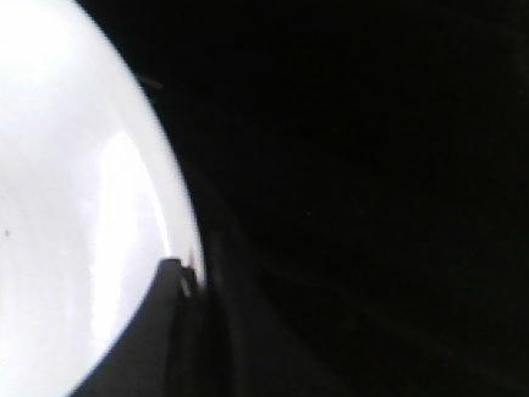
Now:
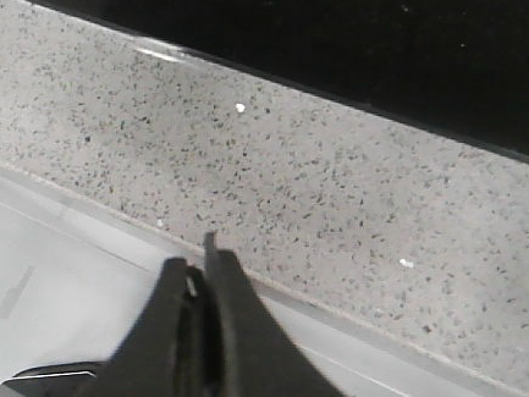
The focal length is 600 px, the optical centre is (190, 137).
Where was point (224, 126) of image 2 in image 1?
out of view
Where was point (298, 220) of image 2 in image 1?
out of view
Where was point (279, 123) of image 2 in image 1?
out of view
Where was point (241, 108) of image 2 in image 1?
out of view
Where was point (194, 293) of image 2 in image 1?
on the gripper
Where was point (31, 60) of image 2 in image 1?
out of view
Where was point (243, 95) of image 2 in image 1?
out of view
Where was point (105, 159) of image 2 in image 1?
out of view
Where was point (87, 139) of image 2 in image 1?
out of view
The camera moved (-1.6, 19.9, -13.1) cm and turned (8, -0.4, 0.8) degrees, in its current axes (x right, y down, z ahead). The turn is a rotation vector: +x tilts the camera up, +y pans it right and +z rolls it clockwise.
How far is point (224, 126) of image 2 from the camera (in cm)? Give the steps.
Same point in image 1: out of view, so can't triangulate
Estimated depth ~ 27.3 cm
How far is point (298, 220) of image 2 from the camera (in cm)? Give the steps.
Same point in image 1: out of view, so can't triangulate
Estimated depth ~ 24.9 cm
